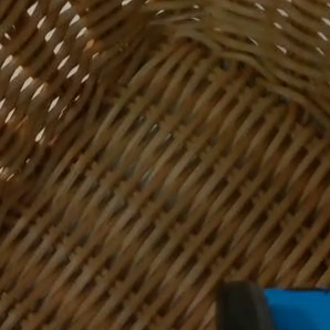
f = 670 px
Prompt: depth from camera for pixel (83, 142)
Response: ~21.5 cm

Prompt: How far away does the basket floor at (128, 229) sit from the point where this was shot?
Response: ~20.7 cm

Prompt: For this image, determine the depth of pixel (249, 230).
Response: ~20.4 cm

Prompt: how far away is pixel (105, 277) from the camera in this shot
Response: ~20.2 cm

